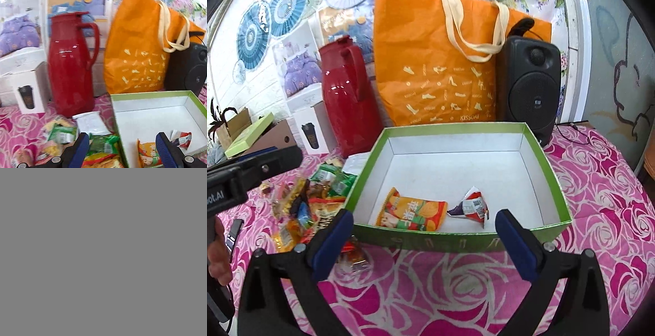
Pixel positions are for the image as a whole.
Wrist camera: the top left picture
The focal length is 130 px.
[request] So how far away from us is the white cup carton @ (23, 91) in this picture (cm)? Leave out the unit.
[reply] 33.4
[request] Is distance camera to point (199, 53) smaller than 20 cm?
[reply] No.
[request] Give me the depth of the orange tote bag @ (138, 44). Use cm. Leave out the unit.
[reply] 34.4
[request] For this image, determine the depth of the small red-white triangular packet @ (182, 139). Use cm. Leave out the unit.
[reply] 23.7
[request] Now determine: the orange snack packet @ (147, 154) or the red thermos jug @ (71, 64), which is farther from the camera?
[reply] red thermos jug
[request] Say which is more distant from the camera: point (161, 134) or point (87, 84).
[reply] point (87, 84)
